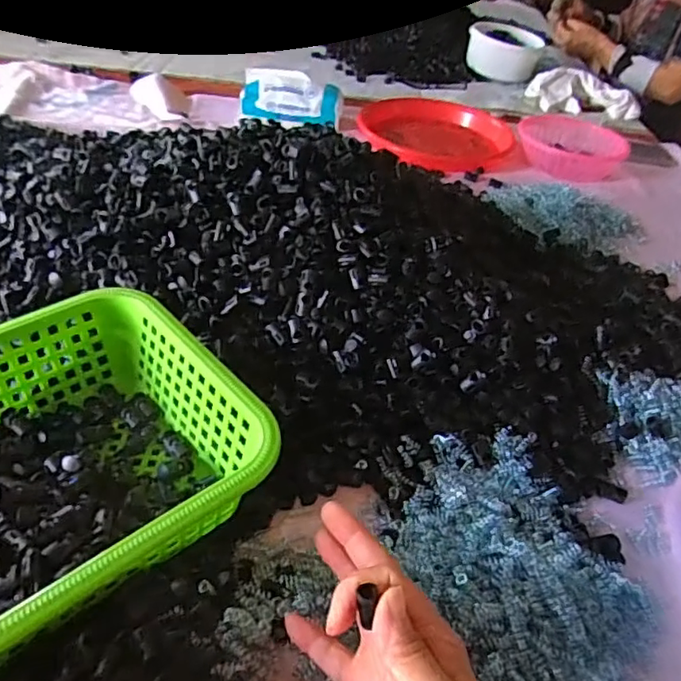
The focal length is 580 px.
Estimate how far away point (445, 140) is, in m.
0.94
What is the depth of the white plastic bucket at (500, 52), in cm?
129.3
